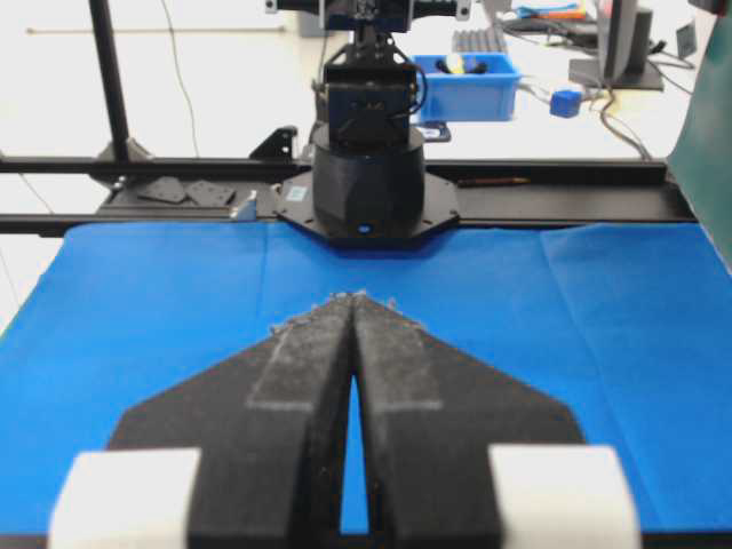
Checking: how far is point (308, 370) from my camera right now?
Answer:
10.5 cm or so.
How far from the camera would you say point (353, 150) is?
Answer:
Around 59.6 cm.
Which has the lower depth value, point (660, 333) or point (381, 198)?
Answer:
I'd say point (660, 333).
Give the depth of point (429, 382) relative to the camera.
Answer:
Around 9.8 cm.
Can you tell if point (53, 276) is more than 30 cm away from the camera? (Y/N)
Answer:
Y
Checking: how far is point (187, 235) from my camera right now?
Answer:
Around 61.0 cm.
